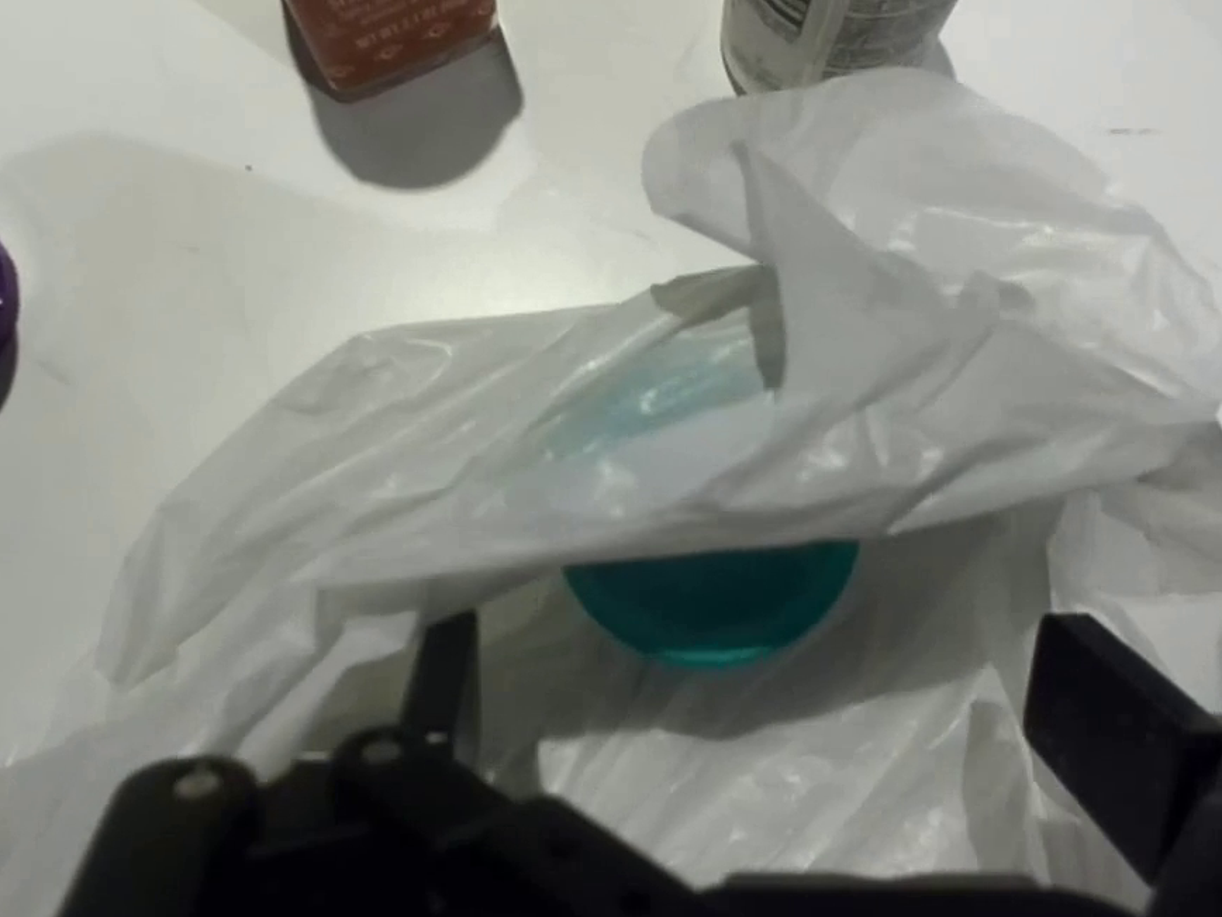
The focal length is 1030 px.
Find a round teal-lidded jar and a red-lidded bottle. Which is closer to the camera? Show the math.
Round teal-lidded jar: at (707, 610), depth ≈ 16.5 cm
Red-lidded bottle: at (382, 37), depth ≈ 21.6 cm
Depths: 16.5 < 21.6
Closer to the camera: round teal-lidded jar
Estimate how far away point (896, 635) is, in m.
0.215
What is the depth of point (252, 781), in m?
0.109
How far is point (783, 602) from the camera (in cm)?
16.5
